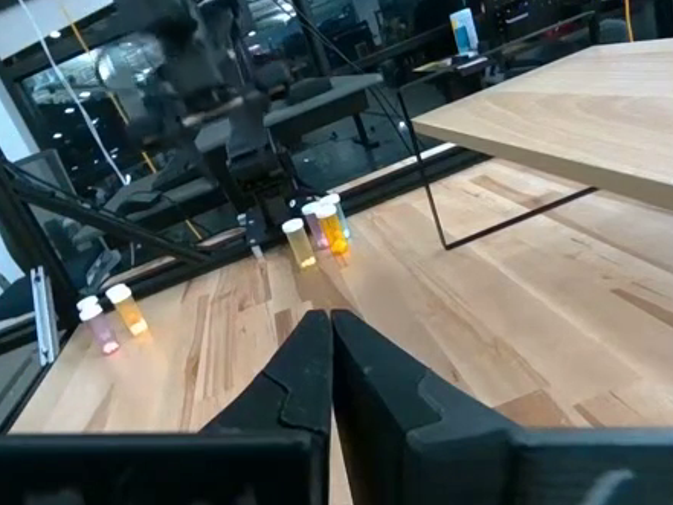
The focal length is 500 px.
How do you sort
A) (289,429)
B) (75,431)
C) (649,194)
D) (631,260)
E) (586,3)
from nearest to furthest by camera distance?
(289,429)
(649,194)
(631,260)
(75,431)
(586,3)

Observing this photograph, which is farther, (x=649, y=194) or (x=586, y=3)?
(x=586, y=3)

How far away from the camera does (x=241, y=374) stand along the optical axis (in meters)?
0.466

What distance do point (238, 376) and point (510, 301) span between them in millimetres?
252

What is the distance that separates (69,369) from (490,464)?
677 mm

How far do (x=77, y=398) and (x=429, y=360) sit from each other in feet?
1.283

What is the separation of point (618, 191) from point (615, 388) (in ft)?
0.474

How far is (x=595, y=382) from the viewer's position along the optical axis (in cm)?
32.7

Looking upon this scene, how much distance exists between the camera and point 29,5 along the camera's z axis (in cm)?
320.5

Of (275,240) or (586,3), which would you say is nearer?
(275,240)

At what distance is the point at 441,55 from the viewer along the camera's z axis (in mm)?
3689

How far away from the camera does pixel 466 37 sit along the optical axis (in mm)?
2750

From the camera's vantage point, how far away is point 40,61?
3300mm

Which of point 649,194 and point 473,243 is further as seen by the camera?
point 473,243

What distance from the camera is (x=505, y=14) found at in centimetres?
221.6

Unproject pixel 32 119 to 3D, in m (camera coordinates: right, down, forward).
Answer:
(-2.190, -0.958, 3.343)

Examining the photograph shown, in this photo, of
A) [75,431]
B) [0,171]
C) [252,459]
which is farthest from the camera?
[0,171]

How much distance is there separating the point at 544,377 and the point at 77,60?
3.898m

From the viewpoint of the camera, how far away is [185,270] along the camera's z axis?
75.5 centimetres

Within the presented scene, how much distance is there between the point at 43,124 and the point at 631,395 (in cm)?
395.3

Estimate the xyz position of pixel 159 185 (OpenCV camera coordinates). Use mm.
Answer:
(-436, -165, 1178)

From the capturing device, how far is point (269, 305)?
1.903 feet

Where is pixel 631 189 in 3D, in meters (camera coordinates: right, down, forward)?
(0.127, -0.027, 0.226)
